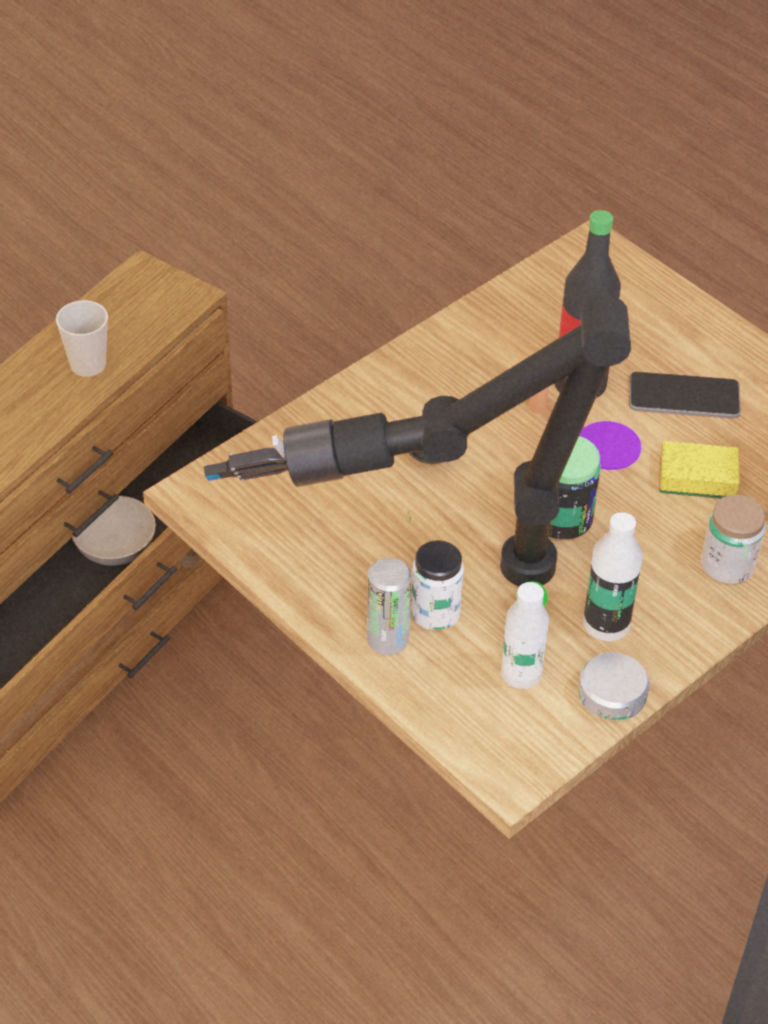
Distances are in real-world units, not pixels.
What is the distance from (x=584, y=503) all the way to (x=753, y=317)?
6.031 feet

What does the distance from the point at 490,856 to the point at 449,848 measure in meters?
0.07

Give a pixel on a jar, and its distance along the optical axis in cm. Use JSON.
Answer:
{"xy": [733, 539], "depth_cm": 248.2}

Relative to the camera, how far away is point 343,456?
237.8cm

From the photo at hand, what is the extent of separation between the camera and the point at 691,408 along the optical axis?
2748 mm

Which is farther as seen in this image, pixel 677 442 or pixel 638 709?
pixel 677 442

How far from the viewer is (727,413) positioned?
8.997ft

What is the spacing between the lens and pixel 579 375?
7.455 feet

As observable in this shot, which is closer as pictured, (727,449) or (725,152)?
(727,449)

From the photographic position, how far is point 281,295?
14.007ft

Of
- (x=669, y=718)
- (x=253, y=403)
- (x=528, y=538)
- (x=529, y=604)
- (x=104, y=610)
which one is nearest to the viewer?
(x=529, y=604)

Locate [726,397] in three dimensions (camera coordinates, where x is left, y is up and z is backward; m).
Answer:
(-0.482, 0.161, -2.763)

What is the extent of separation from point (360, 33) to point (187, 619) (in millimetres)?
1910

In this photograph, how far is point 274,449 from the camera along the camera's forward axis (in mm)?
2402

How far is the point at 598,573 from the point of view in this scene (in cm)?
239.9

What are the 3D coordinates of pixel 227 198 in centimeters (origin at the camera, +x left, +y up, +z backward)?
(35.8, 71.7, -448.6)

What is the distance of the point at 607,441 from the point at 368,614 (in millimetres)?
489

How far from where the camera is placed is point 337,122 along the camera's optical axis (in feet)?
15.36
